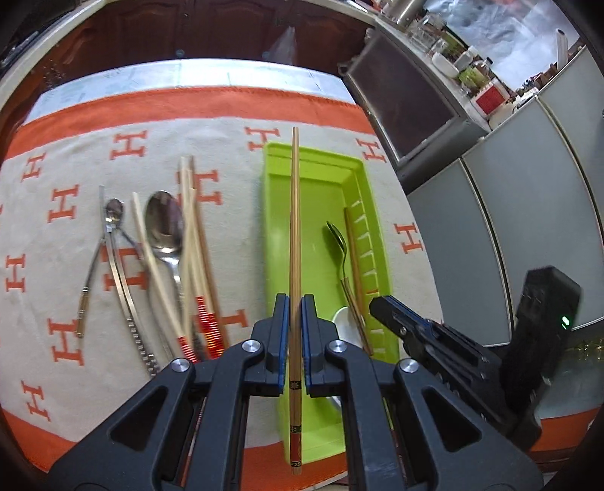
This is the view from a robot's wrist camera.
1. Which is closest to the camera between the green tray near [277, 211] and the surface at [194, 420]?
surface at [194, 420]
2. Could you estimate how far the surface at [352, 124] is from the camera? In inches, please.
13.9
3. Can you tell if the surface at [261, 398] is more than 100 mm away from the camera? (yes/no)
yes
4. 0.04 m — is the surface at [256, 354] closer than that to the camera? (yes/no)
no
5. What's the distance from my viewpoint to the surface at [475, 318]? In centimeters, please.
49.2
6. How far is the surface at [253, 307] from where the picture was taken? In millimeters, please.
204
